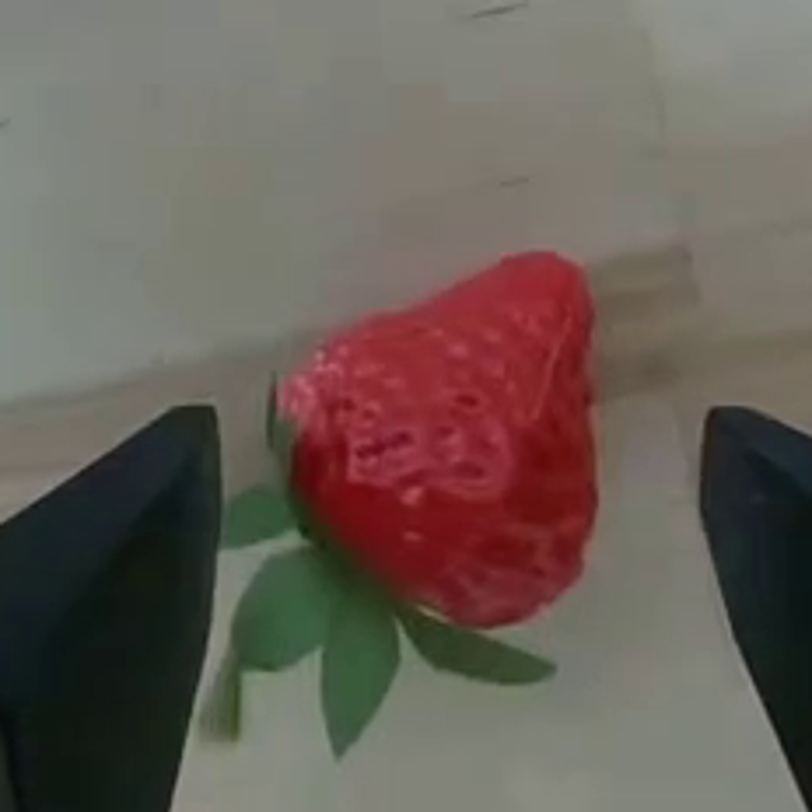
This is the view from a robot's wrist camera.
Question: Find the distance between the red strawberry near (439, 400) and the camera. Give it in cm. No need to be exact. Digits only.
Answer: 10

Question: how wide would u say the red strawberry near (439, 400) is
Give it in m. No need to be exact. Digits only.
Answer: 0.03

